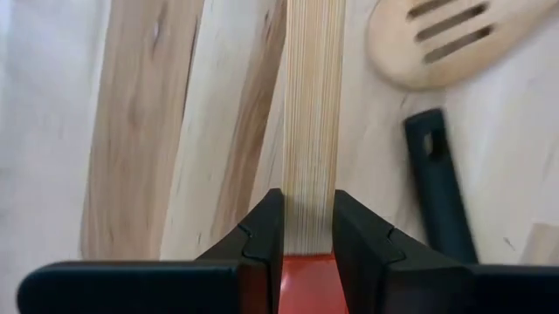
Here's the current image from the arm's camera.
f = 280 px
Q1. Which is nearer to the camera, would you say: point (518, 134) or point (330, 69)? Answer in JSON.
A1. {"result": "point (330, 69)"}

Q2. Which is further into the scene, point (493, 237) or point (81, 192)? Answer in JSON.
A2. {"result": "point (493, 237)"}

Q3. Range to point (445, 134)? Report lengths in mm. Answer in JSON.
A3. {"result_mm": 153}

